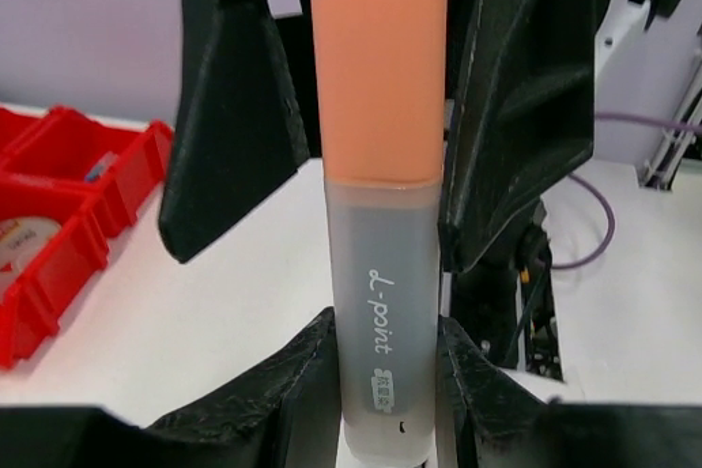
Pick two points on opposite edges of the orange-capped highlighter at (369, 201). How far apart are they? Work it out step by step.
Actual span ≈ 2.3 cm
Opposite edges: (327, 201), (438, 201)
Apparent span = 438 - 327 = 111 px
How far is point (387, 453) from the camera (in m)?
0.14
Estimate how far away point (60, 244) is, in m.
0.48
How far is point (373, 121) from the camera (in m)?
0.10
